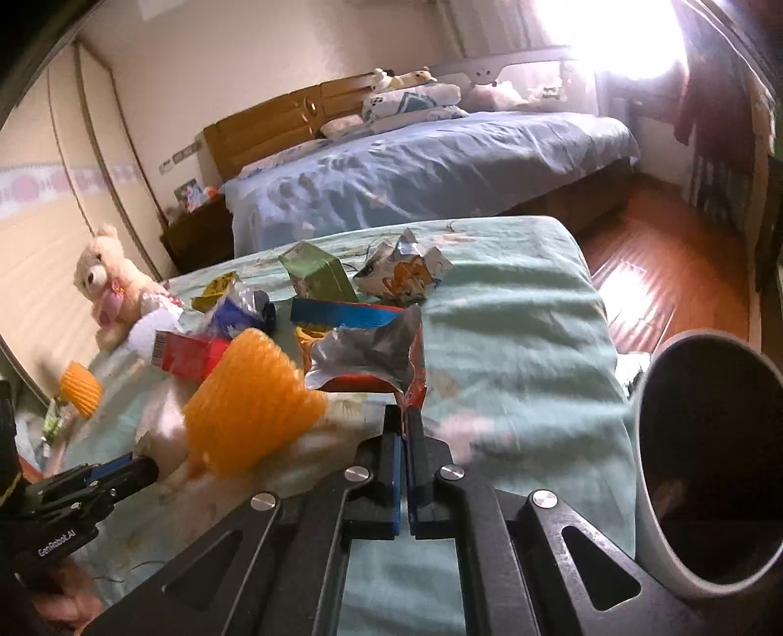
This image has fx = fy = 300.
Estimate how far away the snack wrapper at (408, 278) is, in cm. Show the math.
Real span ~ 5.4 cm
Endpoints: (375, 251), (429, 294)
Span in the image = sqrt((429 - 375)**2 + (294 - 251)**2) = 69 px
Distance = focal length * real span / span in the image = 300 * 5.4 / 69 = 23.5 cm
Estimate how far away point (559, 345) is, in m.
0.169
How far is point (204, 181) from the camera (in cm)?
172.3
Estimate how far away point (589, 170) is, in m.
0.859
